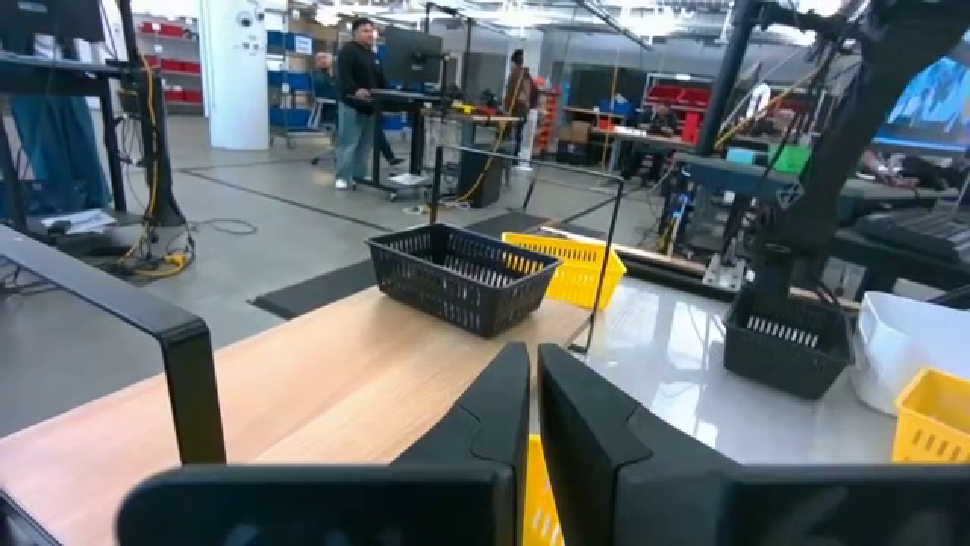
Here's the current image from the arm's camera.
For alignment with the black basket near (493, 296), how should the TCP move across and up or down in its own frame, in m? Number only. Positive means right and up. -0.008, -0.114
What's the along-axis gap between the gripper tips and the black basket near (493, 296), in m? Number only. 0.321
